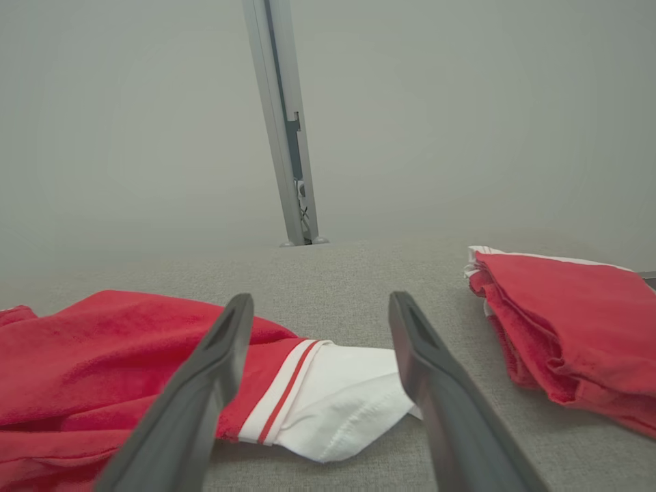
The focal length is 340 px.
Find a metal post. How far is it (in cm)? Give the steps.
Pixel: (278, 124)
Opposite edges: (265, 124), (302, 118)
Apparent size = √((302 - 265)² + (124 - 118)²) = 37 px
Real size ≈ 7.0 cm
Distance = focal length × real size / apparent size = 340 × 7.0 / 37 = 64.3 cm
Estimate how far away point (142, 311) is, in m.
0.237
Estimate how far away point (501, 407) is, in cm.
21.1
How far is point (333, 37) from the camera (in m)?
0.569
